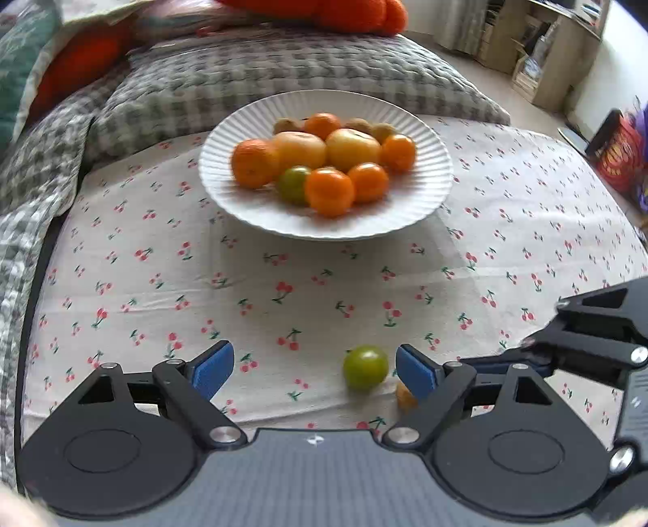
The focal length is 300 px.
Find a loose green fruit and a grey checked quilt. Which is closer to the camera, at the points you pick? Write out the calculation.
Loose green fruit: pixel (365, 367), depth ≈ 16.4 cm
Grey checked quilt: pixel (251, 81), depth ≈ 29.0 cm
Comparison: 16.4 < 29.0
Answer: loose green fruit
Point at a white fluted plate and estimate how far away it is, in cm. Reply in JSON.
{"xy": [421, 190], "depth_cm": 22.0}
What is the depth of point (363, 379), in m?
0.165
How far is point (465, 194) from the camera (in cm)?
27.1
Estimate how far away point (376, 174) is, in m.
0.212
